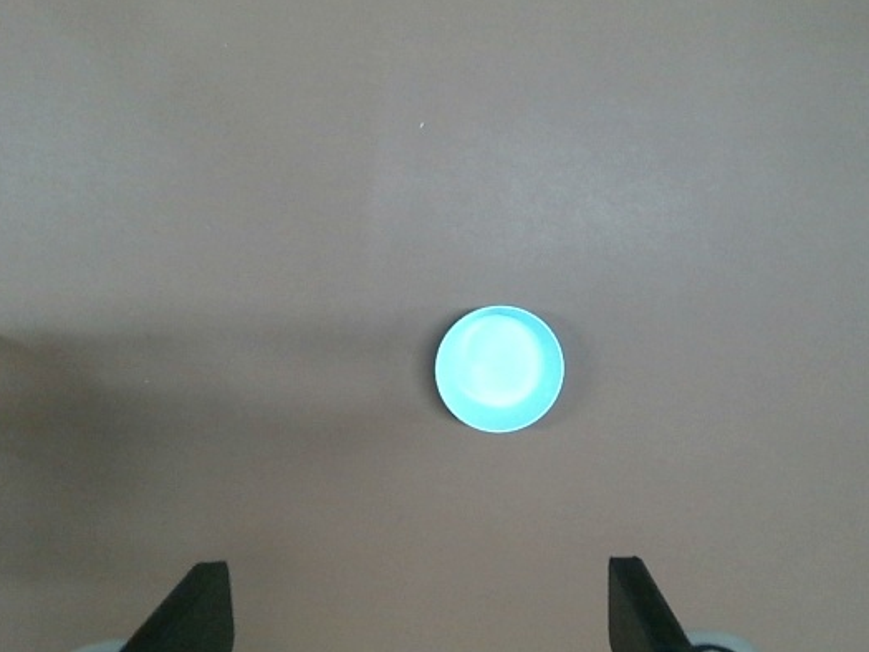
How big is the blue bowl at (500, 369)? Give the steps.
True size ≈ 12.6 cm
Edge pixels: (434, 369), (565, 369)
Size in pixels = 565 − 434 = 131 px
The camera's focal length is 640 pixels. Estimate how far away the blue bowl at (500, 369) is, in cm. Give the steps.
Depth = focal length × true size ÷ size in pixels = 640 × 12.6 ÷ 131 = 61.6 cm
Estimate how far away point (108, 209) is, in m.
0.621
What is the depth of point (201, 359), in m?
0.641
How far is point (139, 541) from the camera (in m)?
0.662
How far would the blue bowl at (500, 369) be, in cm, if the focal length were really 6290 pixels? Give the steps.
Depth = focal length × true size ÷ size in pixels = 6290 × 12.6 ÷ 131 = 605.0 cm
